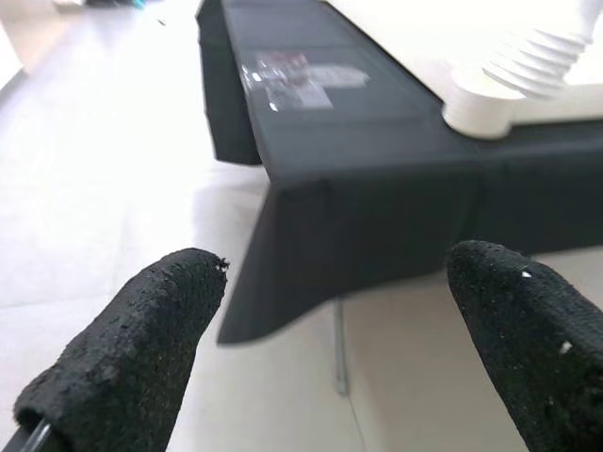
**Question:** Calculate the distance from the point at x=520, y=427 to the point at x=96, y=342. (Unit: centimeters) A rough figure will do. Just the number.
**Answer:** 8

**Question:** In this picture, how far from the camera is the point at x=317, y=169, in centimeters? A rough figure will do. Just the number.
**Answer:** 29

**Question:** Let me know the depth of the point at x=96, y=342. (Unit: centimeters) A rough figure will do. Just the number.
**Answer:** 6

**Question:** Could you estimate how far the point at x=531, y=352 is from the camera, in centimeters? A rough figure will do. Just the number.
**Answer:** 7

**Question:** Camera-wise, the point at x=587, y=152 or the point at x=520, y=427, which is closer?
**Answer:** point at x=520, y=427

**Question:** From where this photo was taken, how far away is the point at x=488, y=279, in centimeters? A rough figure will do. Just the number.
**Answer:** 8

